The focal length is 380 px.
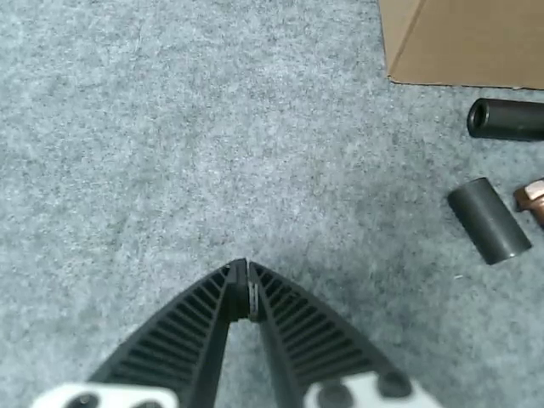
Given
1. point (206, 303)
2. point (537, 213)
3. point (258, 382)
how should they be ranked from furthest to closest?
point (537, 213), point (258, 382), point (206, 303)

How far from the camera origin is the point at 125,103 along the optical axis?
189mm

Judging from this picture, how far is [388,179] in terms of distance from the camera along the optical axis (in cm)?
17.9

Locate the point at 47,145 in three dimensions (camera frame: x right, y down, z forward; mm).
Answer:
(-104, -27, 180)

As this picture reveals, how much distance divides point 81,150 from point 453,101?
0.185 meters

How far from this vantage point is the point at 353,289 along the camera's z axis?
0.526 ft

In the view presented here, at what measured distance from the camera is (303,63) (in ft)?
0.667

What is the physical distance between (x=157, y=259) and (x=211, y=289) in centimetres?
5.7

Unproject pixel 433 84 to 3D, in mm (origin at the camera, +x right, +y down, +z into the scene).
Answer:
(85, -62, 201)

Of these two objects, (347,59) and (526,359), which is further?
(347,59)

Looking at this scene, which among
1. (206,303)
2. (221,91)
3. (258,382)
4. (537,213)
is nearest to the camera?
(206,303)

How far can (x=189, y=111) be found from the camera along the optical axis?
189 millimetres

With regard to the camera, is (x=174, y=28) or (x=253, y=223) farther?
(x=174, y=28)

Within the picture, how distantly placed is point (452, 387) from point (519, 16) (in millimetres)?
153

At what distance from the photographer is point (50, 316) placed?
152mm

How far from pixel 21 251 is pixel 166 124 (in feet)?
0.272

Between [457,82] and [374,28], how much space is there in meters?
0.055

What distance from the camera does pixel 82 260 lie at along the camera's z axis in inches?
6.33

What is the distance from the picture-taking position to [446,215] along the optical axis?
174mm

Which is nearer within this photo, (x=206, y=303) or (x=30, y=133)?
(x=206, y=303)

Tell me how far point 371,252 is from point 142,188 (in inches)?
4.16

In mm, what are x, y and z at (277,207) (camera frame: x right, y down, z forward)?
(3, 2, 172)

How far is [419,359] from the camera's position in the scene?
15.1 cm
